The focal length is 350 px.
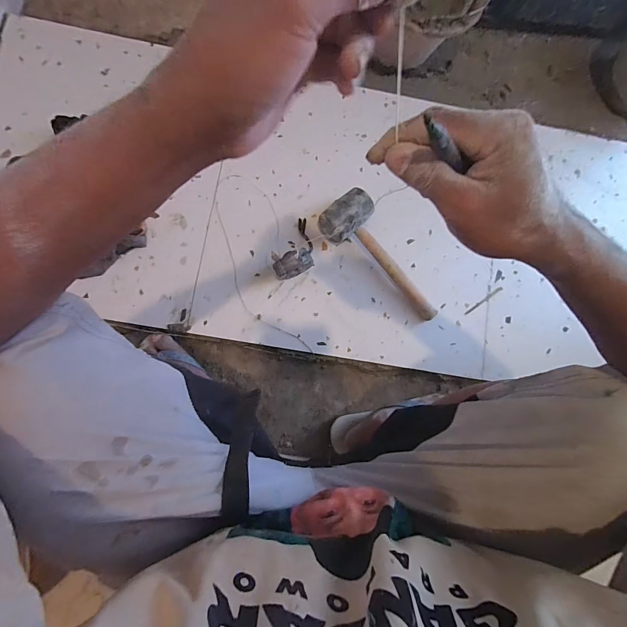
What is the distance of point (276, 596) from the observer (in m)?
0.213

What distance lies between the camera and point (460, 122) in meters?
0.199

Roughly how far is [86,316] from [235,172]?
536 millimetres

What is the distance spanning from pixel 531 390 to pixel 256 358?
0.497 m

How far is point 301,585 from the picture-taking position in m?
0.225

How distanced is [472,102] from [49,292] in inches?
37.33

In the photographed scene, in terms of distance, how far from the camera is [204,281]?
699mm

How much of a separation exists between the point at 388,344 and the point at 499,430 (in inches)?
15.74

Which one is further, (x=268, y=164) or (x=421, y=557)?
(x=268, y=164)

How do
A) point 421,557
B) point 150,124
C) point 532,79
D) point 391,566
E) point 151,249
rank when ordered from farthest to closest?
point 532,79
point 151,249
point 421,557
point 391,566
point 150,124

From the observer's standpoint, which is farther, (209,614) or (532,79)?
(532,79)

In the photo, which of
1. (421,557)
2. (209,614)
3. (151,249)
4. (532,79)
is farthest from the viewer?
(532,79)

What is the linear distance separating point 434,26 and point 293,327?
2.047 feet

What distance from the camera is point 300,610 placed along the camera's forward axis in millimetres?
207

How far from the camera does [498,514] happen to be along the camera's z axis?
293mm

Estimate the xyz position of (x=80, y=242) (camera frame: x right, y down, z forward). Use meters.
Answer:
(-0.130, -0.040, 0.194)

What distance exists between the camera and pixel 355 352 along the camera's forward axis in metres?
0.704

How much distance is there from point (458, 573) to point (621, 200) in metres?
0.913

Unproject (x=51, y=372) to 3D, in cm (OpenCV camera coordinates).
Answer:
(-17.6, 4.0, 23.4)

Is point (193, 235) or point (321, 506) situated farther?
point (193, 235)

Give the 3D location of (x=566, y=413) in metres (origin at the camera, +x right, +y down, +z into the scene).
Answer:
(0.203, 0.080, 0.279)

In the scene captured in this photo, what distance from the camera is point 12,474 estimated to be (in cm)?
20.5

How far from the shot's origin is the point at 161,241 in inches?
27.37
